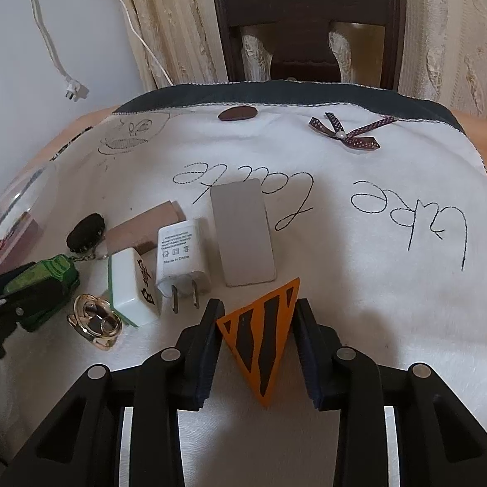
- Of the orange striped triangle seen at (255, 332) and the grey card seen at (239, 210), which one is farther from the camera?
- The grey card.
- please estimate depth for the white adapter seen at (181, 261)
- 13.6 cm.
- 4.6 cm wide hole, the grey card seen at (239, 210) pass or not
Write 1 for yes and 0 for no.
- 1
- Along its longest axis, how long is the grey card seen at (239, 210)?
- 5.8 cm.
